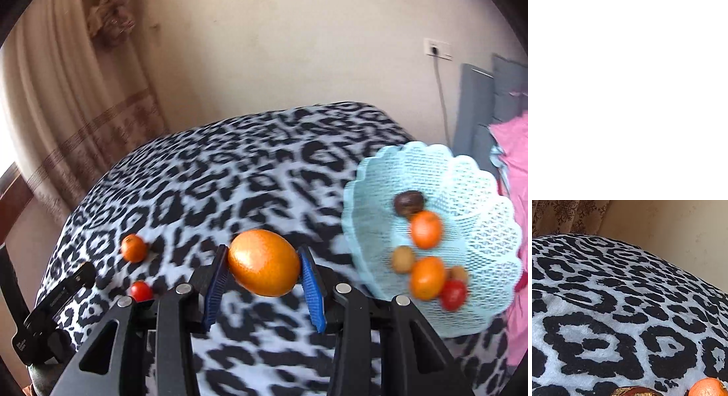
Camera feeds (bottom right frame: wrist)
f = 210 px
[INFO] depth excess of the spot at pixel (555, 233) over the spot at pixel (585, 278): 49.1 cm.
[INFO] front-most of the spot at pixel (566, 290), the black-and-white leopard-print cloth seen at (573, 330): The black-and-white leopard-print cloth seen at (573, 330).
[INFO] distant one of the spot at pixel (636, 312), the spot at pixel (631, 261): The spot at pixel (631, 261).
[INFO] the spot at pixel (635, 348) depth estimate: 20.3 cm.
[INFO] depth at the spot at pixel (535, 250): 29.0 cm.
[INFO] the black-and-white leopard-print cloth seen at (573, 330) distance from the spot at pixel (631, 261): 25.1 cm.
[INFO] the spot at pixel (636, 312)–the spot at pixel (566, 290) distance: 8.9 cm.
